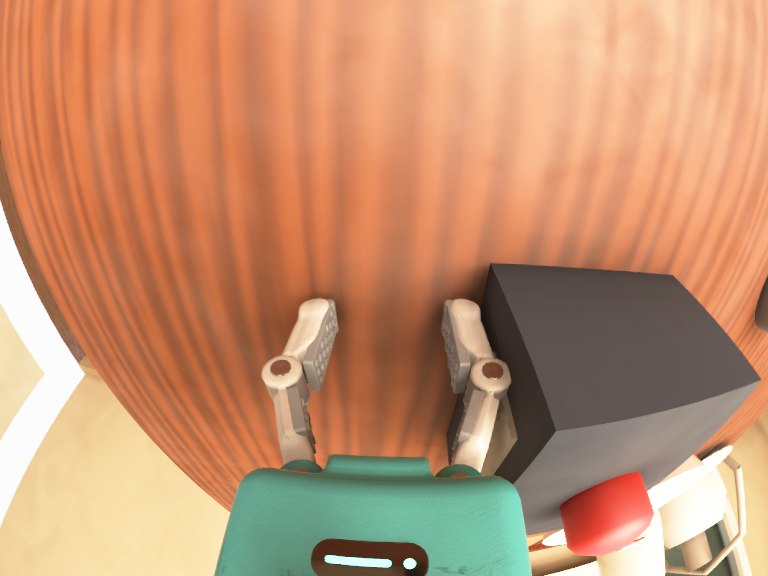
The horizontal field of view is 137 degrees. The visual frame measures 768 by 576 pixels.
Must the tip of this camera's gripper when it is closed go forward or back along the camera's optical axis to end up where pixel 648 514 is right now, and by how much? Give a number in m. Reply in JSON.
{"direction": "back", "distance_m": 0.055}

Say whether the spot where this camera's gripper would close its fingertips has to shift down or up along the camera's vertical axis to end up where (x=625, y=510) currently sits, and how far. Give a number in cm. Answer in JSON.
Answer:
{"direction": "down", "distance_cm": 5.9}

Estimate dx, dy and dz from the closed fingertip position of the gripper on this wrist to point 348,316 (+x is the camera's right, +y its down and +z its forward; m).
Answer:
(-0.016, -0.004, 0.012)

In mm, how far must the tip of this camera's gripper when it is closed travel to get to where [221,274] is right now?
73

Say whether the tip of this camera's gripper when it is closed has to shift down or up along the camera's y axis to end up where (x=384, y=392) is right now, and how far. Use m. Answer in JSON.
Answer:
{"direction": "down", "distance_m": 0.038}

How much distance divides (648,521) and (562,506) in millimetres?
36

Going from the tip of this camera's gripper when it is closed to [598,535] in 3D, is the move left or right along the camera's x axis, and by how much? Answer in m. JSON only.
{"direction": "right", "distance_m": 0.069}

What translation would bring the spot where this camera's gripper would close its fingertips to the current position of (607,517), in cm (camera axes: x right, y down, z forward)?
(7.3, 6.1, -5.0)

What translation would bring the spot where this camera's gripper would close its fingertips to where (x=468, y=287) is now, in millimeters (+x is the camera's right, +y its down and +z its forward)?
(31, -16, 1)

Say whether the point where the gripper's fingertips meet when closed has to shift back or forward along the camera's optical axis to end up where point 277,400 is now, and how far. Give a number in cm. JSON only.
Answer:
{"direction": "back", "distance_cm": 3.3}

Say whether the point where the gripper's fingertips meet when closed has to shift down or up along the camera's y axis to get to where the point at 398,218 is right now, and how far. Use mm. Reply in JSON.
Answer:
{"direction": "up", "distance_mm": 39}

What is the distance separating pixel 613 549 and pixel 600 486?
0.087 ft

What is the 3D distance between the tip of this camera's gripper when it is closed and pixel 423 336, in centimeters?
2.3

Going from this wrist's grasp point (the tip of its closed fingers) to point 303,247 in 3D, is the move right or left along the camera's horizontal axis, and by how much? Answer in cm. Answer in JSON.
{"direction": "left", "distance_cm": 3.1}

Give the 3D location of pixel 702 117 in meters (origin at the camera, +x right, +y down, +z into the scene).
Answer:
(0.127, -0.068, 0.069)

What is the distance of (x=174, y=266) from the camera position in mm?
121

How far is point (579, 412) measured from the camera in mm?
59

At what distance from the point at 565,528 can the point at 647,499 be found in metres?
0.033

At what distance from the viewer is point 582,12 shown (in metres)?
0.060

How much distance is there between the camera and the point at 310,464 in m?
0.066
